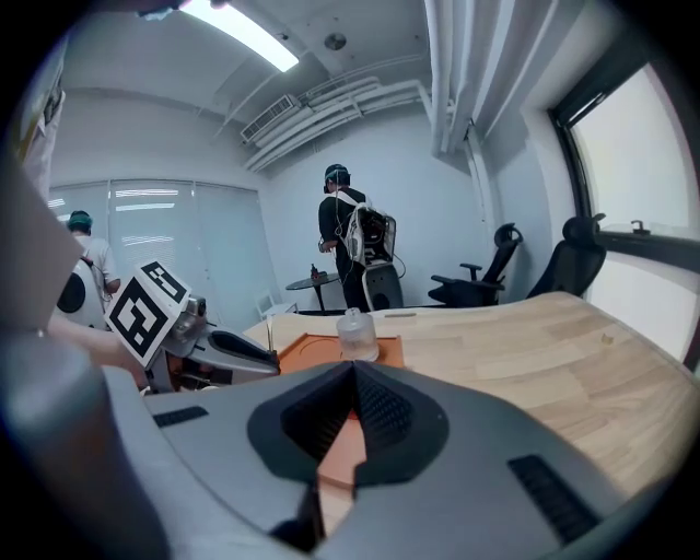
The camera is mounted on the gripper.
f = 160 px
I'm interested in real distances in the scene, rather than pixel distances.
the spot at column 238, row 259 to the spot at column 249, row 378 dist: 2.51 meters
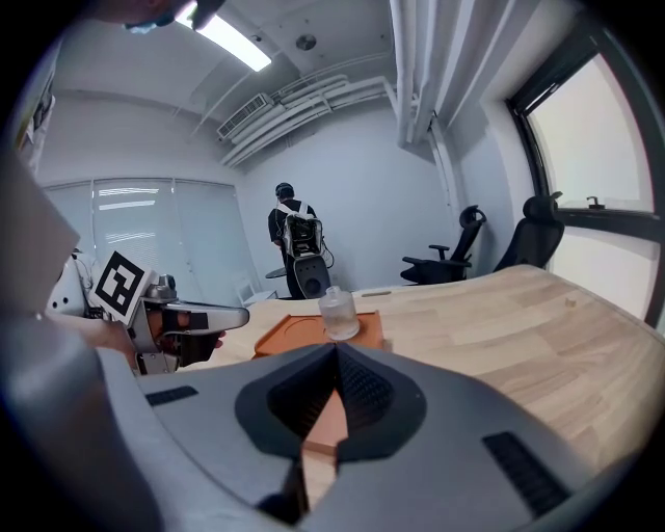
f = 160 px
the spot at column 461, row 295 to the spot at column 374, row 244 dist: 1.70 meters
